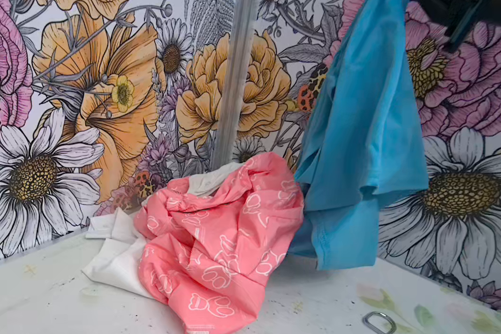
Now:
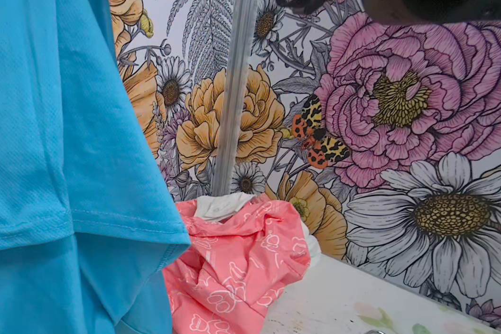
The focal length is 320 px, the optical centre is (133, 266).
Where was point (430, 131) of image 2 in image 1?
[444, 104]
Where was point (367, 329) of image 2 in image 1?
[369, 310]
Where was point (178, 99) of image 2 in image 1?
[178, 67]
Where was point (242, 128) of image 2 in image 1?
[245, 100]
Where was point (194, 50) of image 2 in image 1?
[197, 11]
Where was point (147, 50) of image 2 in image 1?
[146, 10]
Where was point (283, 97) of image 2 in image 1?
[290, 66]
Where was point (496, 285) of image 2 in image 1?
[500, 267]
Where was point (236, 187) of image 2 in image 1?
[237, 162]
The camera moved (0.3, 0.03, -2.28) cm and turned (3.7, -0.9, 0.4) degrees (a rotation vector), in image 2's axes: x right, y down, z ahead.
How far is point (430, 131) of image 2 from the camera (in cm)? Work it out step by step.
Match in image 1: (444, 104)
Lens distortion: small, but non-square pixels can throw off triangulation
Depth ≈ 59.0 cm
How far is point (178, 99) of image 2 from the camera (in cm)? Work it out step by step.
Match in image 1: (178, 67)
Lens distortion: small, but non-square pixels can throw off triangulation
Depth ≈ 78.3 cm
